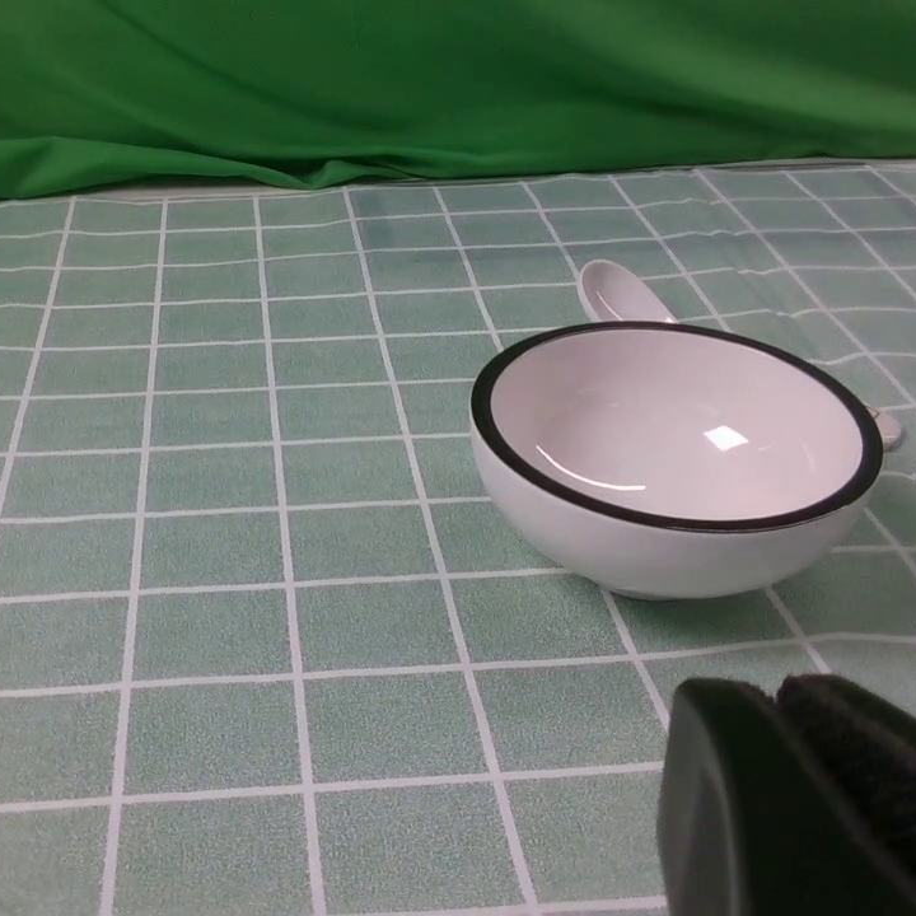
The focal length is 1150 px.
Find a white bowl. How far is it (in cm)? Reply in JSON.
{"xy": [674, 451], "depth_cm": 36.3}
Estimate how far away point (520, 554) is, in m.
0.364
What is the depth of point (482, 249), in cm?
55.4
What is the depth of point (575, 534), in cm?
30.4
